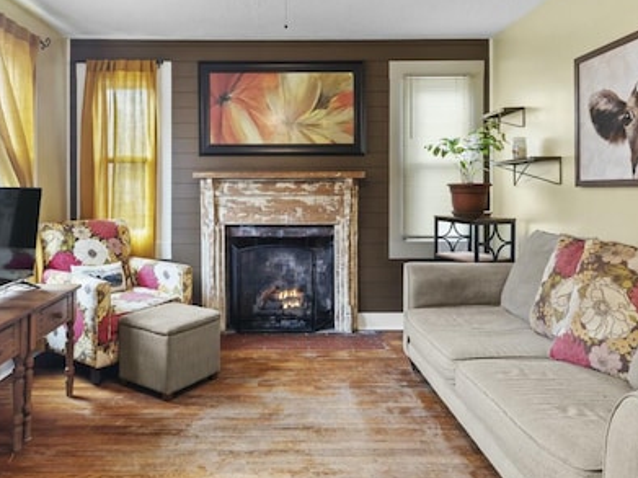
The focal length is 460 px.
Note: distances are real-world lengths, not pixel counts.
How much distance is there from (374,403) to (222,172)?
7.31 feet

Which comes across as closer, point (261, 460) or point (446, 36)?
point (261, 460)

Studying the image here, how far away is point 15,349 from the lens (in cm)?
202

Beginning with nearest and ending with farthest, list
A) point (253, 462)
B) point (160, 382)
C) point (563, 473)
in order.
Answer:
point (563, 473) → point (253, 462) → point (160, 382)

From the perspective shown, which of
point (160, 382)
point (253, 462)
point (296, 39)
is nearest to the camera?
point (253, 462)

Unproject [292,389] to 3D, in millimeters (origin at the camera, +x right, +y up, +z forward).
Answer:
(-173, -908, 2920)

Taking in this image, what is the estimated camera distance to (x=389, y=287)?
421 cm

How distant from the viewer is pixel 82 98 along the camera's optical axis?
373 cm

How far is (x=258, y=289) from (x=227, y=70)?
1.92 metres

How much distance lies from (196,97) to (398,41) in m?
1.85

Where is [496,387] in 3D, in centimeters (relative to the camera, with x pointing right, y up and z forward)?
(69, -57, 194)

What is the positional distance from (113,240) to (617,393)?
3.10m

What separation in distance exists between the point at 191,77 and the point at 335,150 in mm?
1407

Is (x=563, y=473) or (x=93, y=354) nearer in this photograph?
(x=563, y=473)

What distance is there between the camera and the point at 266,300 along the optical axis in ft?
13.3

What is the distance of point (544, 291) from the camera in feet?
8.49

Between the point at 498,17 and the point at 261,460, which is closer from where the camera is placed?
the point at 261,460

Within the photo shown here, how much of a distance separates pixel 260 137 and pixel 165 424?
237cm

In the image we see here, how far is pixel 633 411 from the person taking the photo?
1.28 metres

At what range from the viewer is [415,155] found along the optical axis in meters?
4.09

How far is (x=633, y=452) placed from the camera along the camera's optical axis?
127 centimetres

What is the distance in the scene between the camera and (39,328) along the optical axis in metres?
2.22

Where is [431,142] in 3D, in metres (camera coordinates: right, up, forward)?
(0.98, 0.86, 4.08)
